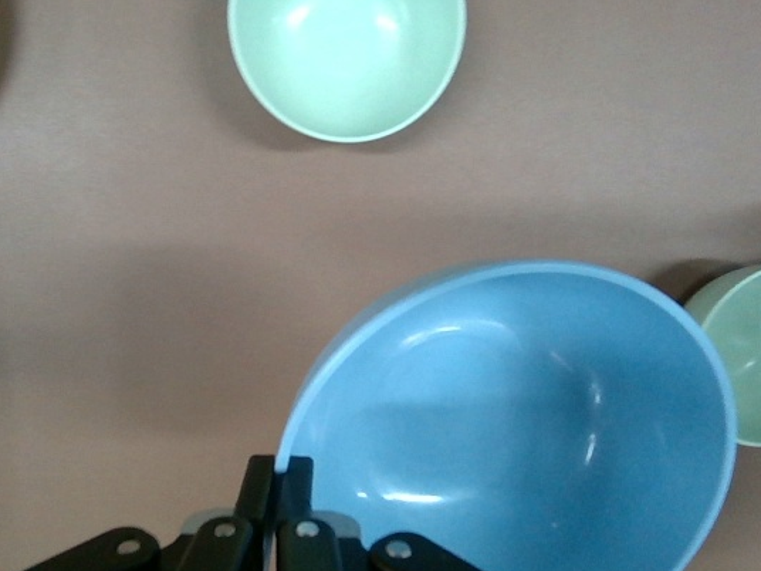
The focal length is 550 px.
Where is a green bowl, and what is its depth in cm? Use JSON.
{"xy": [348, 39], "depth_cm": 35.6}
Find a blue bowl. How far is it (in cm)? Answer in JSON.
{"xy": [526, 414], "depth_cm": 19.3}
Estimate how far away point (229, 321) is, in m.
0.398
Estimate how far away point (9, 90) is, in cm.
35.6
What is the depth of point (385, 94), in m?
0.353
